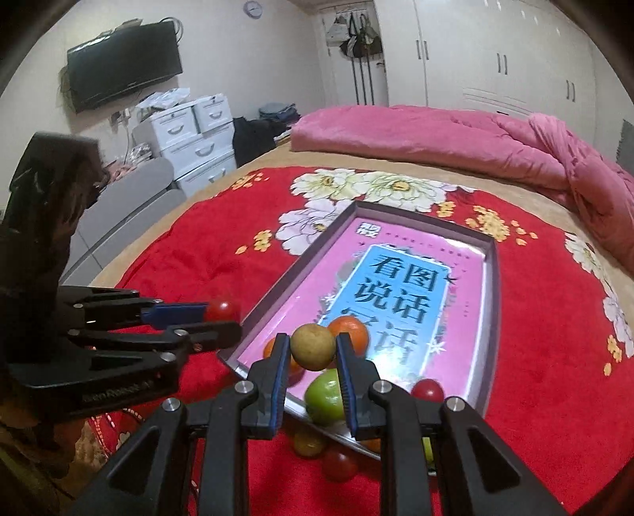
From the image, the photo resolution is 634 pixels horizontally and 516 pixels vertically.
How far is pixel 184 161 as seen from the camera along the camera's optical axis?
1135 mm

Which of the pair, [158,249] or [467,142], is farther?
[467,142]

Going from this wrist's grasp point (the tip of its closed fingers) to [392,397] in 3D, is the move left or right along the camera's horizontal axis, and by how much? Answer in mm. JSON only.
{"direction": "right", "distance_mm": 26}

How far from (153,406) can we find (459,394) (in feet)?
0.994

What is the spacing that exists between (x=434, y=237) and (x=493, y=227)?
0.127m

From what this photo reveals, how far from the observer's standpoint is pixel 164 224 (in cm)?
52.2

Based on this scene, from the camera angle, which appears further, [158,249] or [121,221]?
[121,221]

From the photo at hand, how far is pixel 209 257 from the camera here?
366 millimetres

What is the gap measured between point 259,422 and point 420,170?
654 millimetres

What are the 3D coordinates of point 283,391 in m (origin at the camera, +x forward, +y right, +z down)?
(0.089, -0.012, 0.045)

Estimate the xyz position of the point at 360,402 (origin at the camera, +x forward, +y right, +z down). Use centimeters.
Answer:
(7.6, 1.6, 4.3)

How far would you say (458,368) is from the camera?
0.192 metres

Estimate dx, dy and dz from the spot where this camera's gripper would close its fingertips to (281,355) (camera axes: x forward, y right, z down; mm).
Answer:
(-27, -16, -2)

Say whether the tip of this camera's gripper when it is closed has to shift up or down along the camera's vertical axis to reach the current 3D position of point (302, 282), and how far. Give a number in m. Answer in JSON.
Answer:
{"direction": "up", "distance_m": 0.031}

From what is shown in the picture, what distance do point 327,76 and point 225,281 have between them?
349.5 centimetres

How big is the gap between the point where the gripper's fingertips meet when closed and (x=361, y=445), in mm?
94

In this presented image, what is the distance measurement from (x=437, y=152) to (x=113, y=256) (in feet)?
4.459

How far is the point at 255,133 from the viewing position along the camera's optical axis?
1427 mm

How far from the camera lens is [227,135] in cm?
131.6

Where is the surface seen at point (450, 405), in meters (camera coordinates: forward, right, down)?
(0.064, 0.046, 0.043)

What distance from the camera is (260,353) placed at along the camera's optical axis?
231 mm

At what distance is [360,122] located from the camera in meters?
0.660

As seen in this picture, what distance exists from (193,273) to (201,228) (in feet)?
0.382

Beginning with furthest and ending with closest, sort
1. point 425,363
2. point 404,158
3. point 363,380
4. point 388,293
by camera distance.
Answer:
1. point 404,158
2. point 388,293
3. point 425,363
4. point 363,380

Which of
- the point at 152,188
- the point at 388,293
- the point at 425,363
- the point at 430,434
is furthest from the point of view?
the point at 152,188

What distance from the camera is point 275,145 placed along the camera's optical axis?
5.093 feet

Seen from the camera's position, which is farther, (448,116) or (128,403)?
(448,116)
